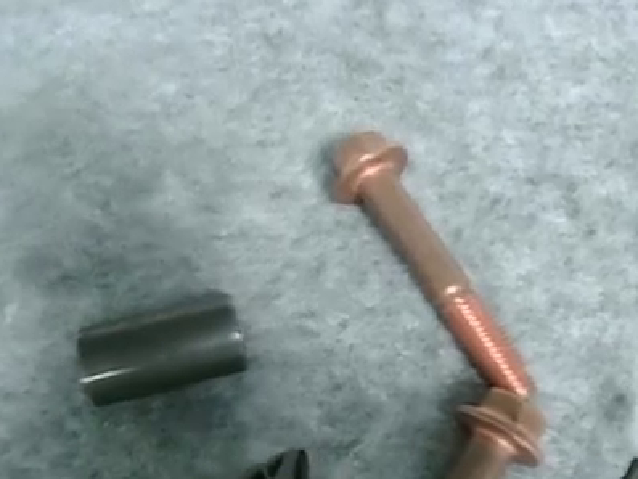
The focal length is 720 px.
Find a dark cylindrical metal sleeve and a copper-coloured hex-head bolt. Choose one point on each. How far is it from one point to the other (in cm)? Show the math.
Dark cylindrical metal sleeve: pixel (139, 357), depth ≈ 14.8 cm
Copper-coloured hex-head bolt: pixel (507, 423), depth ≈ 14.6 cm
Offset across the image ≈ 7.6 cm
Depth offset = 14.8 - 14.6 = 0.2 cm
Distance = sqrt(offset across the image^2 + depth offset^2) = sqrt(7.6^2 + 0.2^2) = 7.6 cm
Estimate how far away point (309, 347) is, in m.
0.165
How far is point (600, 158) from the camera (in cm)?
18.8
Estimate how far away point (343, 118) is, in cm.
19.0
